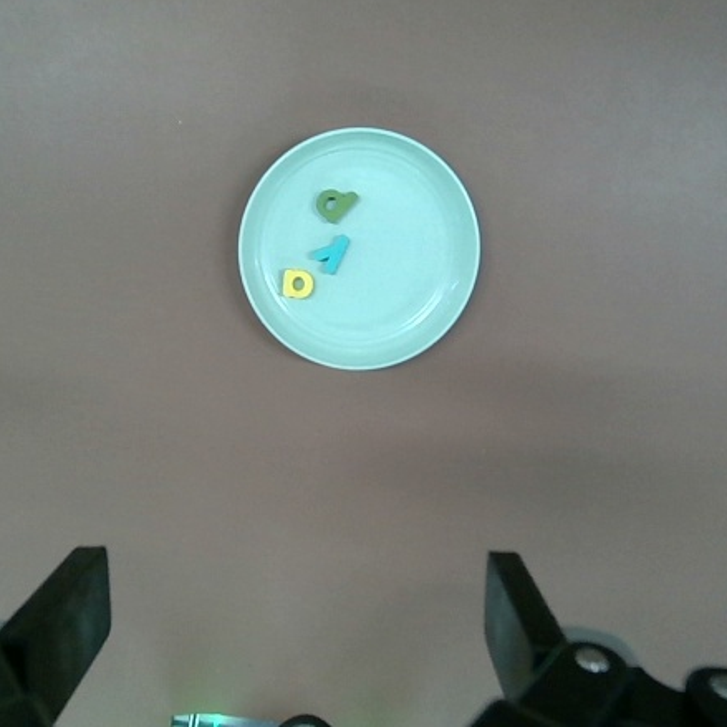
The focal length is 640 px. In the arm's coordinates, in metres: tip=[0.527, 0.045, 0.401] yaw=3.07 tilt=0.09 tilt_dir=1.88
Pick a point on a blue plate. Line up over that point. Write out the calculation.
Blue plate: at (398, 292)
Spot straight below the gripper: (311, 308)
Error right in the image ≈ 0.075 m
Error up in the image ≈ 0.012 m
Image right, in the arm's axes = (cos(yaw), sin(yaw)) = (cos(3.07), sin(3.07)) = (-0.997, 0.072)
Image up, in the arm's axes = (-sin(yaw), cos(yaw)) = (-0.072, -0.997)
Move = error right × image right + error up × image up = 0.075 × (-0.997, 0.072) + 0.012 × (-0.072, -0.997) = (-0.076, -0.007) m
Goal = tip + move = (0.527, 0.045) + (-0.076, -0.007) = (0.451, 0.038) m
Length of the move = √((-0.076)² + (-0.007)²) = 0.076 m
Lined up before the move (within 0.02 m)? 0.076 ≥ 0.02, so no
